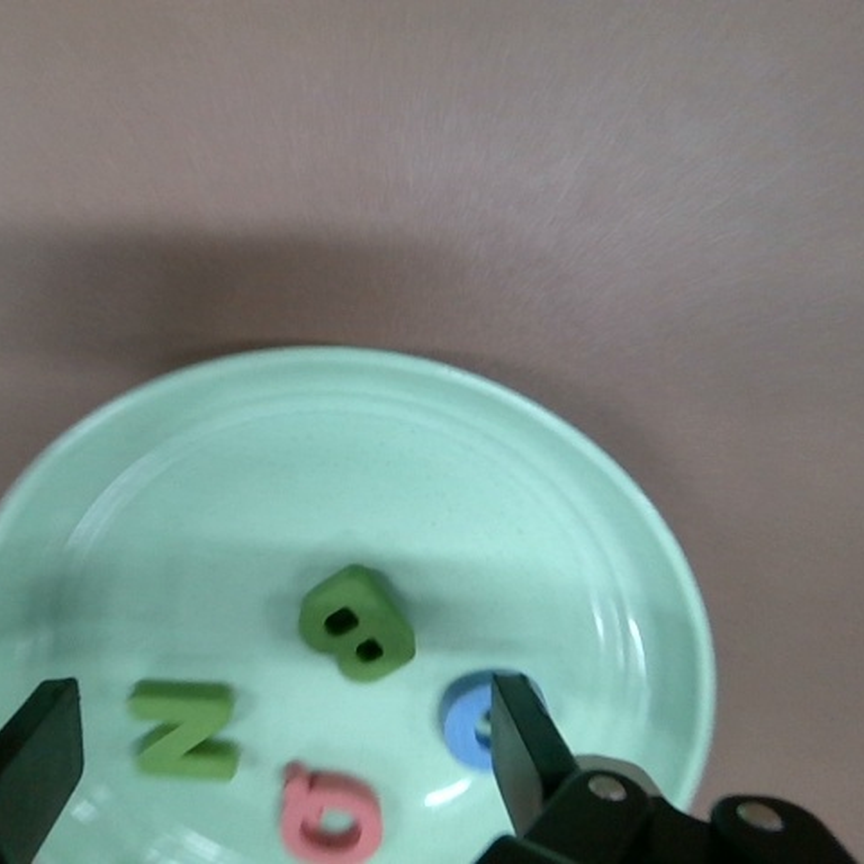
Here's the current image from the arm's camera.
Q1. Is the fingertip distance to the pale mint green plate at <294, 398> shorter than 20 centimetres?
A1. yes

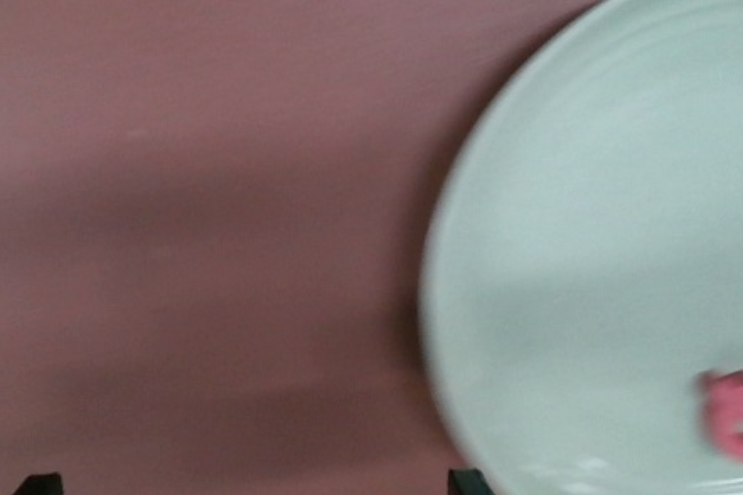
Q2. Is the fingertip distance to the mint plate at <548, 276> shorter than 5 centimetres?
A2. no

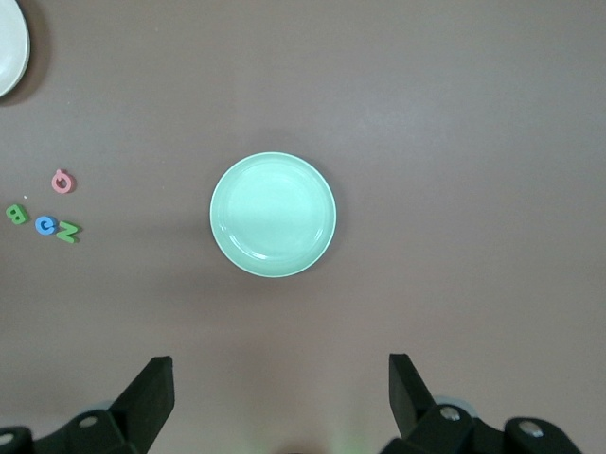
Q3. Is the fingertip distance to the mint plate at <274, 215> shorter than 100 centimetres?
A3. yes

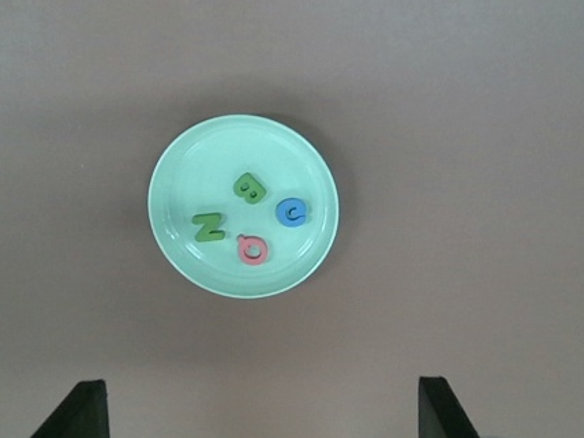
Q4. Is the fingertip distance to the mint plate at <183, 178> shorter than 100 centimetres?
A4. yes

